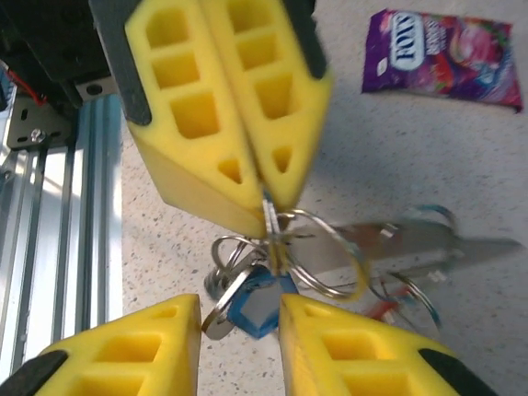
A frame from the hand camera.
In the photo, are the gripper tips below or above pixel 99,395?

Above

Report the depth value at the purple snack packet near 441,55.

0.391 meters

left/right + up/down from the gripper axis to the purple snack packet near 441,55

Right by 0.223 meters and up by 0.020 meters

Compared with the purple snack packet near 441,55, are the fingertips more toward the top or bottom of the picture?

Bottom

